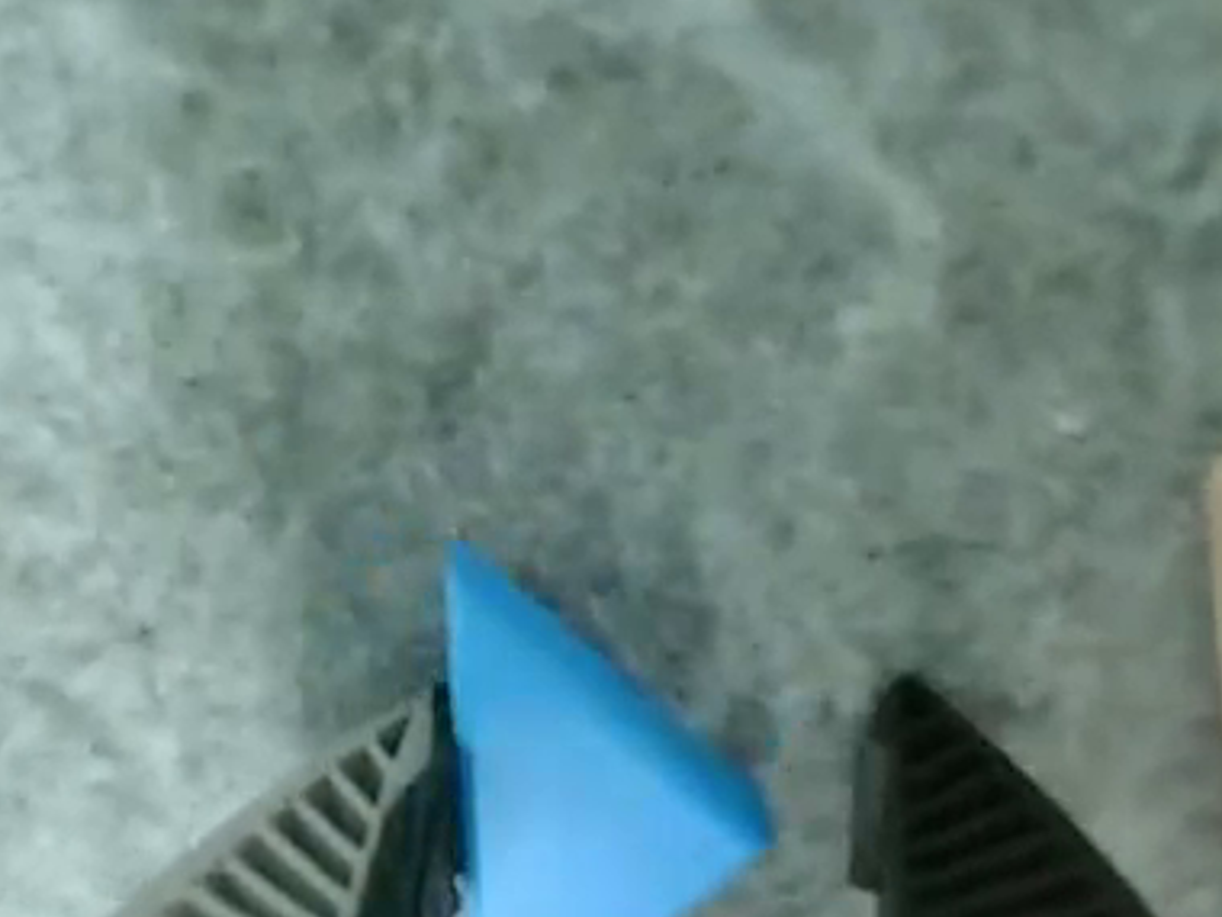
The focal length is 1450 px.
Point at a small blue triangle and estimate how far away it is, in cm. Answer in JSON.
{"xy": [567, 815], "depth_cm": 11.4}
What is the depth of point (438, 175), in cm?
10.2
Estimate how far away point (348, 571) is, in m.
0.114
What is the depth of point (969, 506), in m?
0.114
